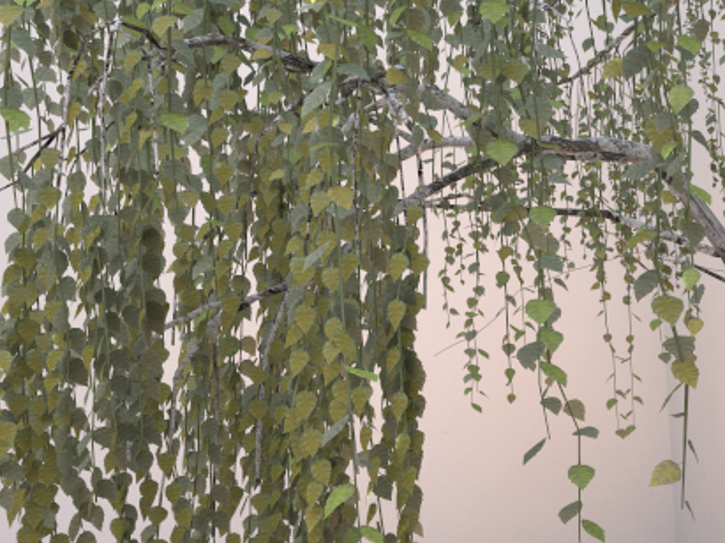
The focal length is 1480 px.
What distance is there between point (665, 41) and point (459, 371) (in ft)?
10.3

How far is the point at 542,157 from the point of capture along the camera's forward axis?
66.9 inches

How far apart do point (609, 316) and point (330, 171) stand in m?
3.19

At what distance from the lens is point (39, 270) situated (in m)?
1.56

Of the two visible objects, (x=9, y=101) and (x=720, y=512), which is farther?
(x=720, y=512)

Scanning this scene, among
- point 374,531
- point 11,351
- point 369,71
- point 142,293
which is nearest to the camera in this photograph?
point 374,531

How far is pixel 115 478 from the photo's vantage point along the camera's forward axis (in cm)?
167

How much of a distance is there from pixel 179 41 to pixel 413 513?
0.50 metres

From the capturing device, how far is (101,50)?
7.59ft

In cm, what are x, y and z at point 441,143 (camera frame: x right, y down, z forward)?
(10, -17, 208)

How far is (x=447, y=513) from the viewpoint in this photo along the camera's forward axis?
4437 mm

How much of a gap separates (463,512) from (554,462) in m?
0.29

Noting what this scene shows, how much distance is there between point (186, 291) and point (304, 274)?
11.6 inches

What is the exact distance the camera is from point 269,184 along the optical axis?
77.7 inches

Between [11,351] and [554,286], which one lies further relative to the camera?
[554,286]

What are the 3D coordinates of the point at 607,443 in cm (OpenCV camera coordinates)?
(69, 51, 452)

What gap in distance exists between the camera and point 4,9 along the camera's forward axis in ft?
4.98

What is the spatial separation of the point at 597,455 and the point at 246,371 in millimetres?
2843

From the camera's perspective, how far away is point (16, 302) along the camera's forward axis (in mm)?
1595

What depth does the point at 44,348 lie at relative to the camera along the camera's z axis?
5.59 feet

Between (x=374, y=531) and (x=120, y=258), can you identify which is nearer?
(x=374, y=531)

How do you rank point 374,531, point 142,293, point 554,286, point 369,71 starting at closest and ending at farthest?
point 374,531 → point 142,293 → point 369,71 → point 554,286

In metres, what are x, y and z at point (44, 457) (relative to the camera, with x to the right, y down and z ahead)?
(-0.27, 0.18, 1.59)
